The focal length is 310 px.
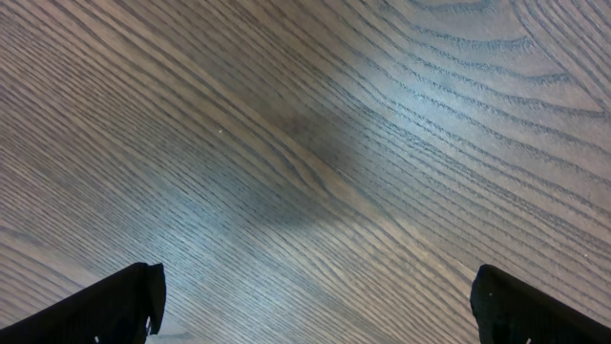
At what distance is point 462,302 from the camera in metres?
0.21

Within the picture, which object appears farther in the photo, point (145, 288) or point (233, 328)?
point (233, 328)

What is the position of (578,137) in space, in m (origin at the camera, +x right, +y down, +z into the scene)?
(0.159, -0.021, 0.179)

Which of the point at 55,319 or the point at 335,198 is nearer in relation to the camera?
the point at 55,319

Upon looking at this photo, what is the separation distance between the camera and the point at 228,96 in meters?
0.18

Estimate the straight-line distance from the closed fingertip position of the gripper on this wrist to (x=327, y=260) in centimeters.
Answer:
11.5

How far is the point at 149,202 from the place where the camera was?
0.651ft

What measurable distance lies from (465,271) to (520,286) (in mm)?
144

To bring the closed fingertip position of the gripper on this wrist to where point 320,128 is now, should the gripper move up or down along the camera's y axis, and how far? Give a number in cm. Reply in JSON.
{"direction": "up", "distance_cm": 6.0}

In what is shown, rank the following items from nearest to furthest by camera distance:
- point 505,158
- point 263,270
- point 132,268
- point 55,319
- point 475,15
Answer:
point 55,319
point 132,268
point 475,15
point 505,158
point 263,270

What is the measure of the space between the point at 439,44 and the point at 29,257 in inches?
11.73

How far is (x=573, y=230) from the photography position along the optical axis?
0.643ft

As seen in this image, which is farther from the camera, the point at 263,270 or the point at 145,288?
the point at 263,270

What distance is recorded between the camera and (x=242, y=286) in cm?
21.4

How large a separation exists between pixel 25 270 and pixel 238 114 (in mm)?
192

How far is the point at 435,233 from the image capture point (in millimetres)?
199

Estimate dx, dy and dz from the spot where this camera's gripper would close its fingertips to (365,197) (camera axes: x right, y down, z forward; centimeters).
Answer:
(3.7, -1.8, 9.8)

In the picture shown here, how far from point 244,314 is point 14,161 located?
179mm

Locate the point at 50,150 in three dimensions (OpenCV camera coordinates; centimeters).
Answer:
(-16.0, -1.4, 19.1)

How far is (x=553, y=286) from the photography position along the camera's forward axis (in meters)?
0.21

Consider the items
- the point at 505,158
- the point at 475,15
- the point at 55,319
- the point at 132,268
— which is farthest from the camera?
the point at 505,158

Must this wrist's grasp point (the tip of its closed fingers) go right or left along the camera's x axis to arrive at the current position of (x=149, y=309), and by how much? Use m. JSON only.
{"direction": "left", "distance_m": 0.045}

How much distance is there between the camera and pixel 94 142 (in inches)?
7.42

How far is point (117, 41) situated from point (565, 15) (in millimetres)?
243

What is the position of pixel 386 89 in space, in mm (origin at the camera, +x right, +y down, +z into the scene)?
(45, -47, 175)

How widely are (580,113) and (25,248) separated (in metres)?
0.36

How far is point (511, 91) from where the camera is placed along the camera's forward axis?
0.17m
